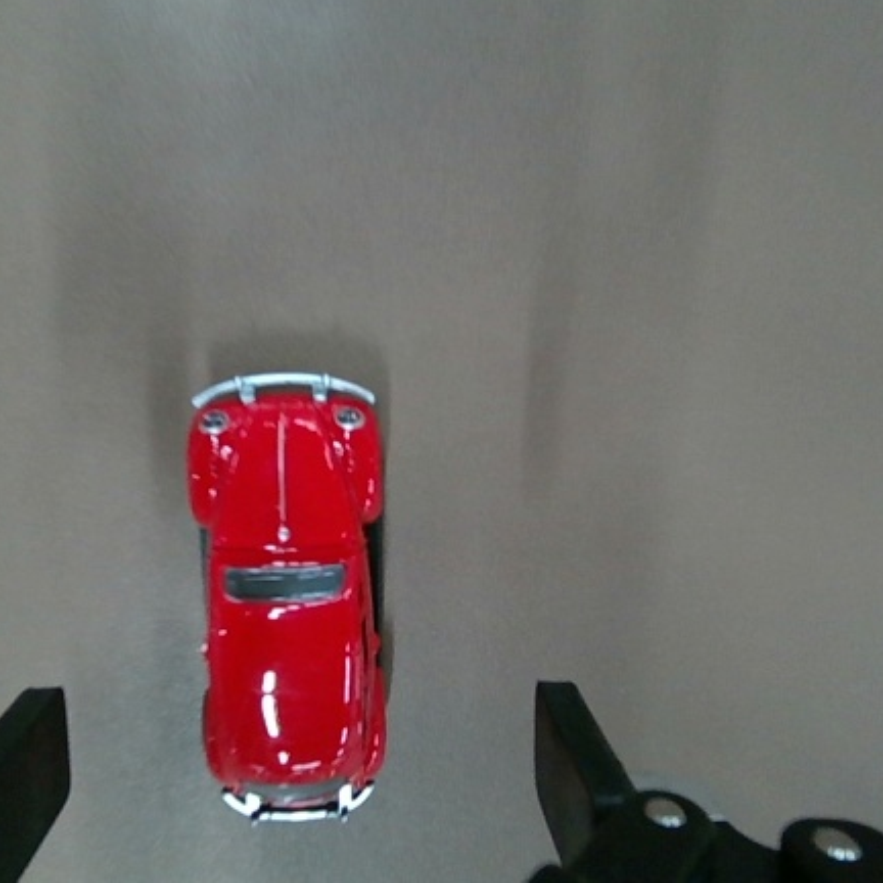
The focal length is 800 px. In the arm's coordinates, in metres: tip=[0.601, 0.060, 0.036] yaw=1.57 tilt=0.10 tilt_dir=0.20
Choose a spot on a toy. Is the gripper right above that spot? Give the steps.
Toy: at (283, 452)
Where the gripper would land: (308, 675)
Offset right in the picture ≈ -0.005 m
Offset up in the picture ≈ 0.049 m
Picture right, in the arm's axes = (cos(yaw), sin(yaw)) = (cos(1.57), sin(1.57)) = (0.001, 1.000)
Picture up, in the arm's axes = (-sin(yaw), cos(yaw)) = (-1.000, 0.001)
Move = offset right · picture right + offset up · picture up = -0.005 · (0.001, 1.000) + 0.049 · (-1.000, 0.001) = (-0.049, -0.005) m
Target = tip + move = (0.601, 0.060) + (-0.049, -0.005) = (0.552, 0.055) m
Distance to move = √((-0.049)² + (-0.005)²) = 0.049 m
Lined up (within 0.02 m)? 0.049 ≥ 0.02, so no
